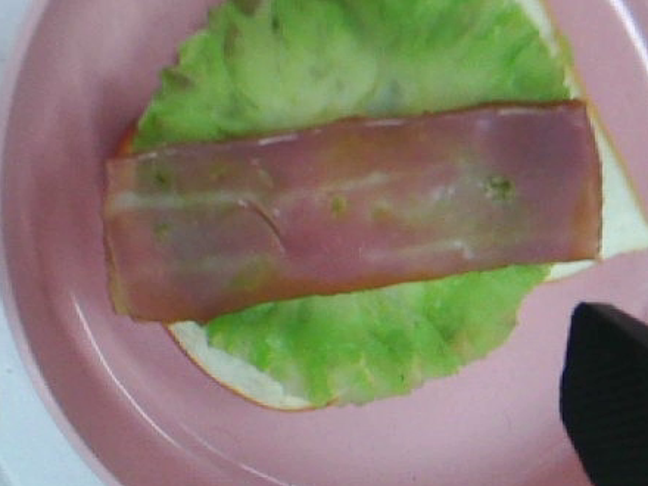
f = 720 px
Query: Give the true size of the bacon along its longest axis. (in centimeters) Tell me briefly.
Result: The physical length of the bacon comes to roughly 12.4 centimetres.
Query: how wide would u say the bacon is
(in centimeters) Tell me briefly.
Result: Measured across, the bacon comes to 4.3 centimetres.
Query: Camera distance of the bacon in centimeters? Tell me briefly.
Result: In this image, the depth of the bacon is roughly 18.1 centimetres.
